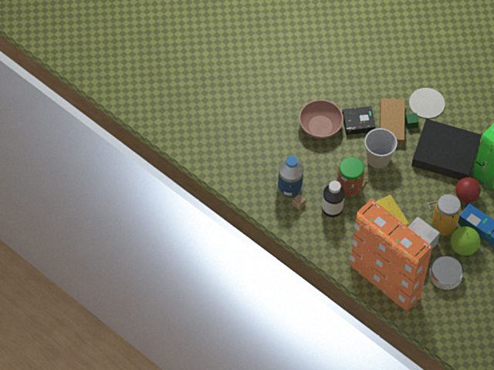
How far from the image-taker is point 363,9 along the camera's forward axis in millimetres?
4800

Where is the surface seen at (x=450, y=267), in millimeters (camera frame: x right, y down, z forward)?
(524, 212, 4350)

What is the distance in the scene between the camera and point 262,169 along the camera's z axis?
4530 mm

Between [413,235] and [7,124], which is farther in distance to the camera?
[7,124]

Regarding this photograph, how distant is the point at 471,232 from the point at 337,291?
988mm

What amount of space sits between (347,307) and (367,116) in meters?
0.879

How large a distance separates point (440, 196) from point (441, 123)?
0.285 meters

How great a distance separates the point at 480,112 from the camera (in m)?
4.631

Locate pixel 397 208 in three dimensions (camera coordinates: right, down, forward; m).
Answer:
(0.394, 0.062, 4.434)

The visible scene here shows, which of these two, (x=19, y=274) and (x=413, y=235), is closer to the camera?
(x=413, y=235)

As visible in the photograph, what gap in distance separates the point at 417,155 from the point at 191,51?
709 millimetres

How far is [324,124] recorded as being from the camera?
15.089ft

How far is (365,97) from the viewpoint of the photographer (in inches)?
183.07

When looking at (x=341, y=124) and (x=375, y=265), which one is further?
(x=341, y=124)

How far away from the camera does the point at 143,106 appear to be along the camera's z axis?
4624 millimetres

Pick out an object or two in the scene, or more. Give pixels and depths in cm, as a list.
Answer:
- jar (446, 214): 433.9 cm

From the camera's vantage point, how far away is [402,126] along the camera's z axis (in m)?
4.571

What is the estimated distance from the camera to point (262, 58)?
15.456ft
